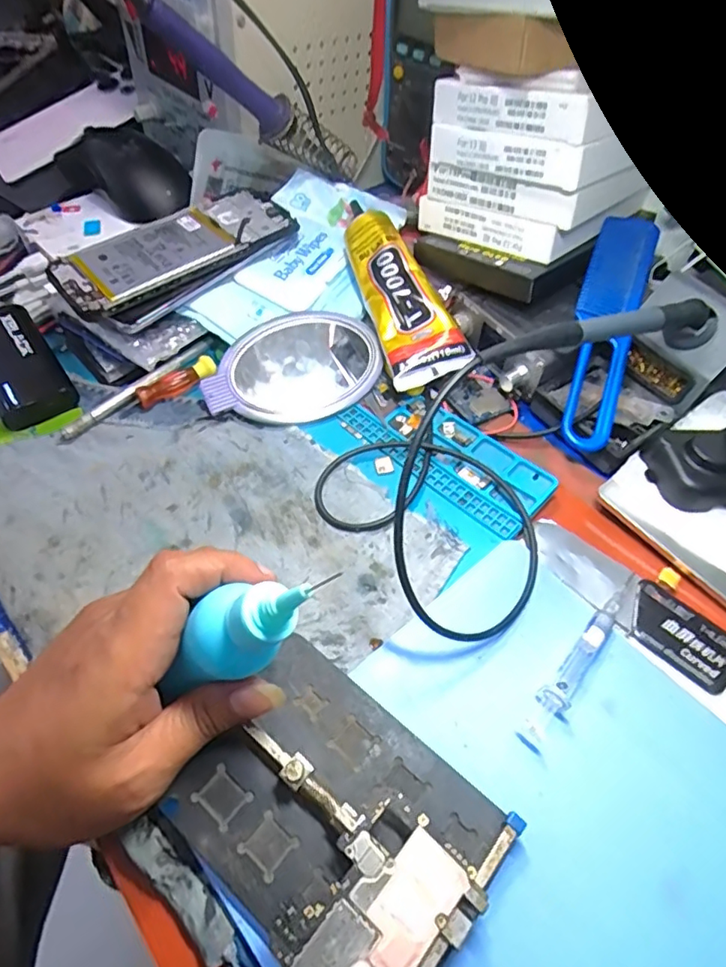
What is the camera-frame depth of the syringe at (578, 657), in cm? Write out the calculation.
Edges: (631, 574), (536, 754)
Physical size parallel to the image plane ≈ 9.8 cm
Size in pixels = sqrt((631 - 536)^2 + (754 - 574)^2) = 204 px
Focal length ≈ 570 px
Depth = focal length * physical size / size in pixels = 570 * 9.8 / 204 = 27.4 cm
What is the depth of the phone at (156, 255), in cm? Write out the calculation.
Edges: (63, 297), (287, 212)
Physical size parallel to the image plane ≈ 16.8 cm
Size in pixels = sqrt((287 - 63)^2 + (297 - 212)^2) = 240 px
Depth = focal length * physical size / size in pixels = 570 * 16.8 / 240 = 39.9 cm
